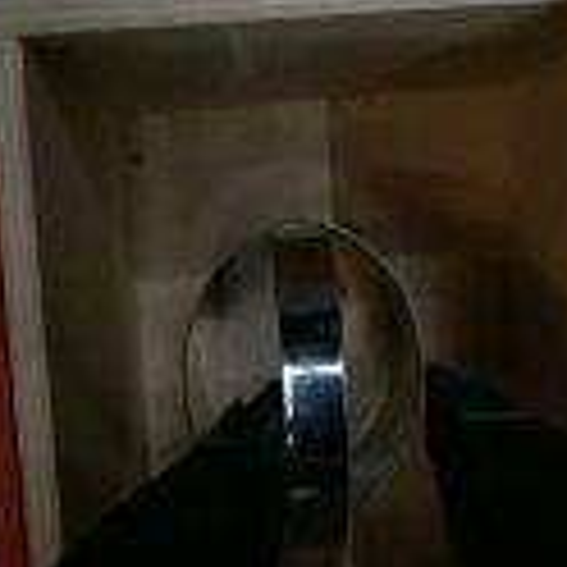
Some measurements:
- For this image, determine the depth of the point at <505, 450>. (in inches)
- I'd estimate 4.0 in.
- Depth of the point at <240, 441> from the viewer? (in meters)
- 0.112 m from the camera.
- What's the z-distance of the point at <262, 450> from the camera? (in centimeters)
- Close to 11.2 cm.
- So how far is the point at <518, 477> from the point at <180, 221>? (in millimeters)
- Roughly 112 mm.
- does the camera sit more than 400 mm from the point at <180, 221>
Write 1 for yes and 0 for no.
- 0
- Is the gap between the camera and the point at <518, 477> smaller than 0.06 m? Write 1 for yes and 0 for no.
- 0
